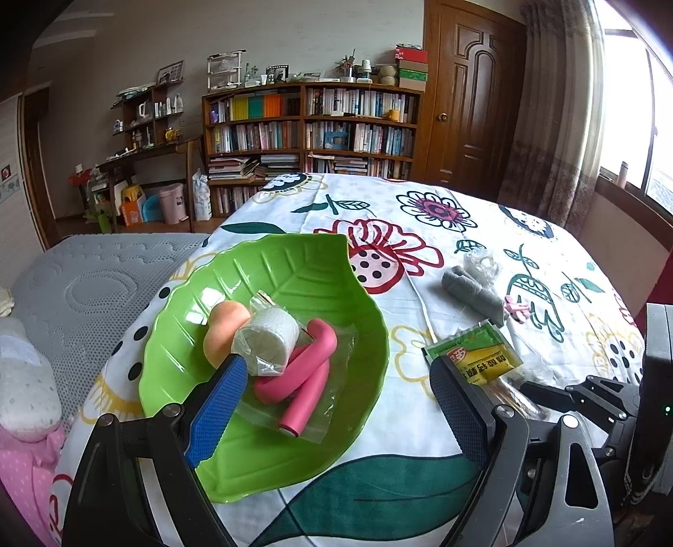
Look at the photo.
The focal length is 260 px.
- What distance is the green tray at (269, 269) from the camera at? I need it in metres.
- 0.26 m
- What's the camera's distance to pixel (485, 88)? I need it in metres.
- 1.33 m
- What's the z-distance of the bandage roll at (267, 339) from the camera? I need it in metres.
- 0.15 m
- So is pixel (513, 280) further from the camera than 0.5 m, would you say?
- no
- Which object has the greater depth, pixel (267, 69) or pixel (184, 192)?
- pixel (184, 192)
